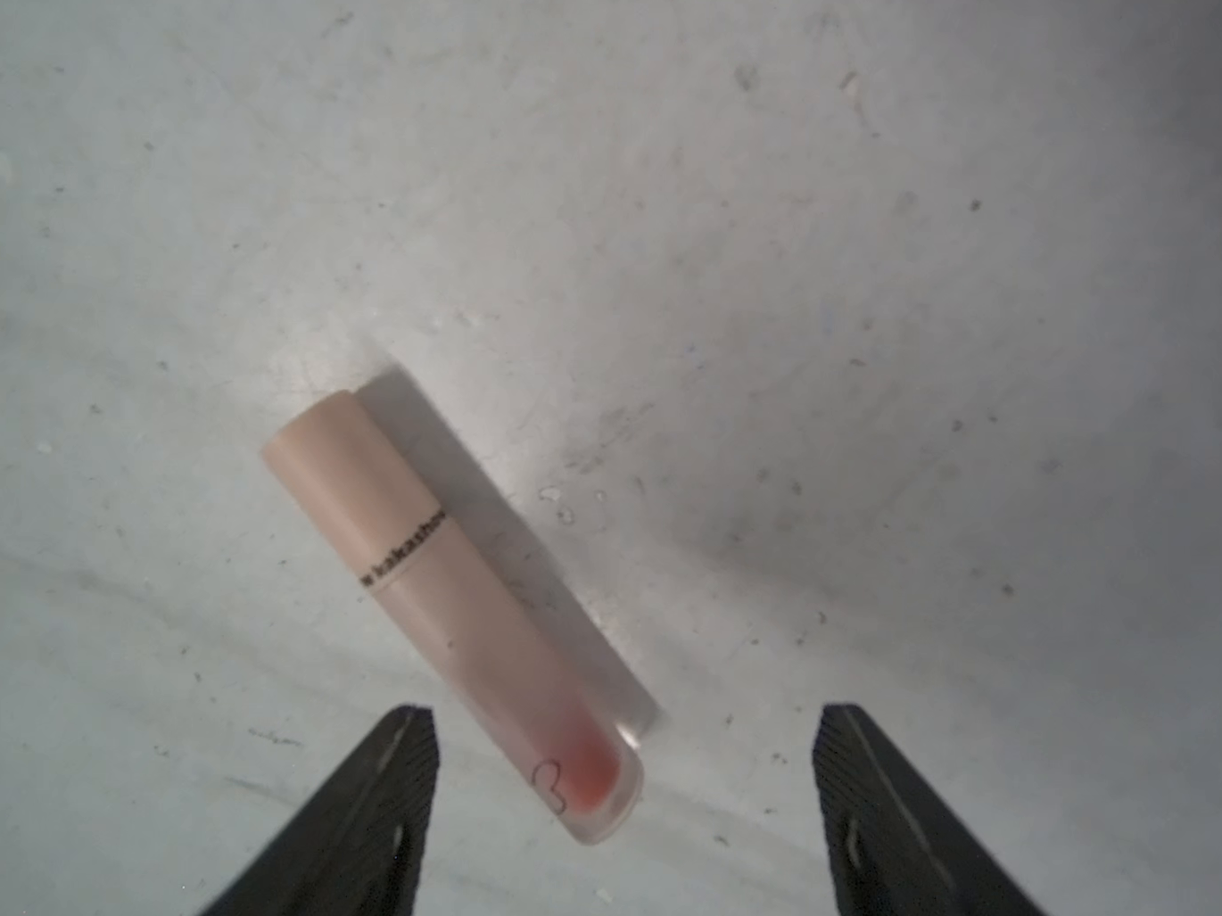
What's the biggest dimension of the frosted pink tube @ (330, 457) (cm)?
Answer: Approximately 9.5 centimeters.
